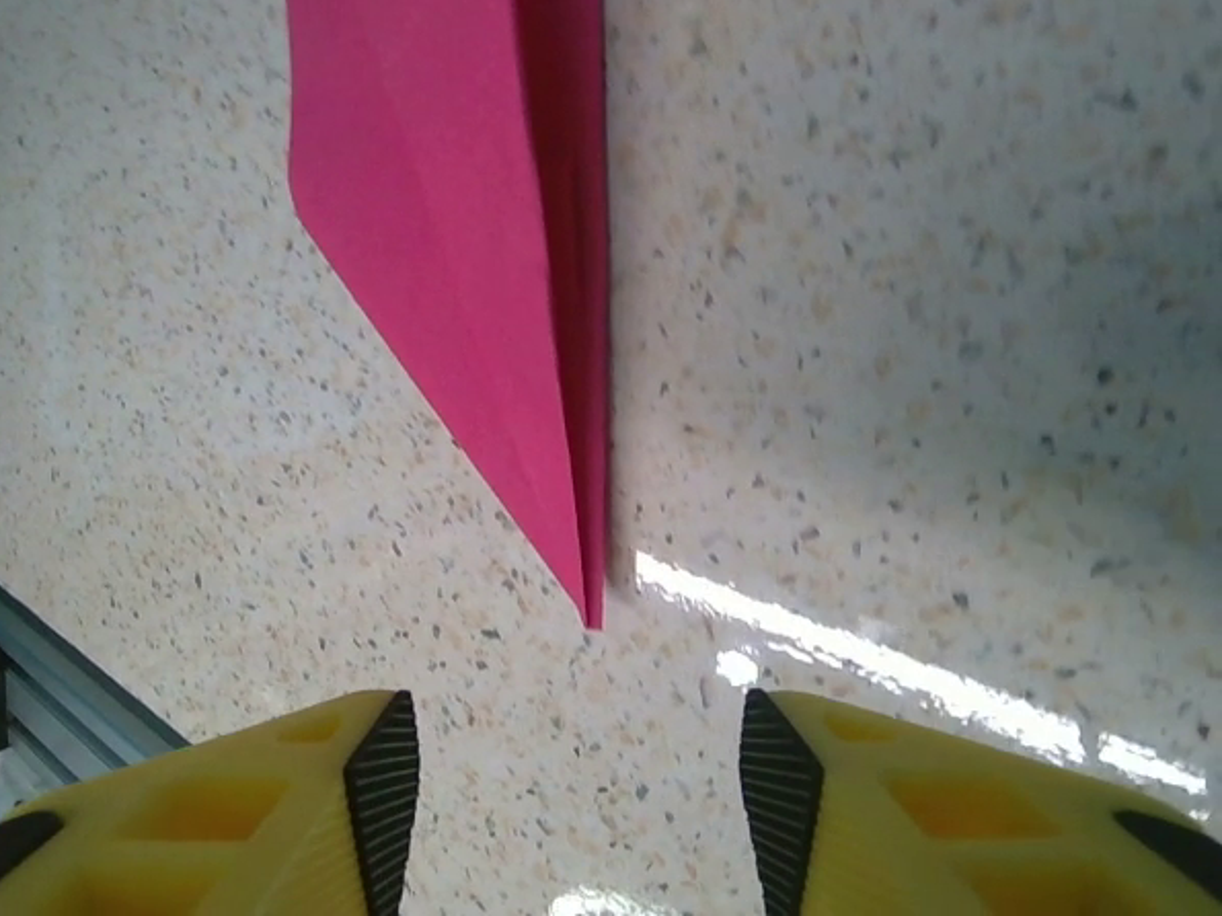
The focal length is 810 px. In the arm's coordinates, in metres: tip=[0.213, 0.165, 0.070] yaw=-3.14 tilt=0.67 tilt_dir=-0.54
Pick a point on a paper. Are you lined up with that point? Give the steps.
Paper: at (448, 54)
Where the gripper would land if lowered straight down: (778, 580)
Offset right in the picture ≈ -0.070 m
Offset up in the picture ≈ 0.102 m
Picture right, in the arm's axes = (cos(yaw), sin(yaw)) = (cos(-3.14), sin(-3.14)) = (-1.000, -0.002)
Picture up, in the arm's axes = (-sin(yaw), cos(yaw)) = (0.002, -1.000)
Move = offset right × picture right + offset up × picture up = -0.070 × (-1.000, -0.002) + 0.102 × (0.002, -1.000) = (0.070, -0.102) m
New position = tip + move = (0.213, 0.165) + (0.070, -0.102) = (0.283, 0.063) m
Distance to move = √(0.070² + (-0.102)²) = 0.124 m
Lined up (within 0.02 m)? 0.124 ≥ 0.02, so no
